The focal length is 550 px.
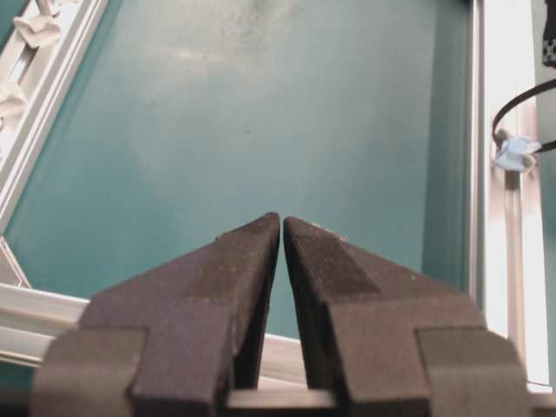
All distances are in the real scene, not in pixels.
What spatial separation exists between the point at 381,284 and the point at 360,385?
0.025 meters

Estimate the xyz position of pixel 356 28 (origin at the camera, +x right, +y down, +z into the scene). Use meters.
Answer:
(0.058, -0.116, 0.361)

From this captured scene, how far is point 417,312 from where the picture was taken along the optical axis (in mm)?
75

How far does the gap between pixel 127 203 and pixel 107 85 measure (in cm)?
8.1

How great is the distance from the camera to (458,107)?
0.335 metres

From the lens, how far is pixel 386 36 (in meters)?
0.359

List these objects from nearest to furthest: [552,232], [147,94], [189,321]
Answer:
[189,321], [552,232], [147,94]

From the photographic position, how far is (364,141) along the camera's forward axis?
0.321 meters

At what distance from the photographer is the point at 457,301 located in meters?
0.077

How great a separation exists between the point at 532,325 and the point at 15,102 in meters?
0.280

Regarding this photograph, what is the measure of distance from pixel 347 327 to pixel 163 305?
2.5 centimetres

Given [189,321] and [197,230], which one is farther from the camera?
[197,230]

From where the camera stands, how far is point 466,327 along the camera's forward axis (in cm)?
7.2

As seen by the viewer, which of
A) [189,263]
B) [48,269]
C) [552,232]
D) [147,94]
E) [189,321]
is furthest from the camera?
[147,94]

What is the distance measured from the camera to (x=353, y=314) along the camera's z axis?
2.96 inches

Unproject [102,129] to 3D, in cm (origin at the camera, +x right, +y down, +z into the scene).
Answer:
(-9.4, -4.3, 31.4)

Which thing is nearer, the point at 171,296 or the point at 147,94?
the point at 171,296

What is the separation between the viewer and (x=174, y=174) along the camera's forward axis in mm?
303

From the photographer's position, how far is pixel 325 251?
0.109m

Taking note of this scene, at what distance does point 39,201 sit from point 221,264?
224 mm

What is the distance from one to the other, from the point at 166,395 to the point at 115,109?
0.281 meters

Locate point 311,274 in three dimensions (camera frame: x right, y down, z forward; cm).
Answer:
(0.7, 1.2, 9.6)

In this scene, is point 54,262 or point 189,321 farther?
point 54,262
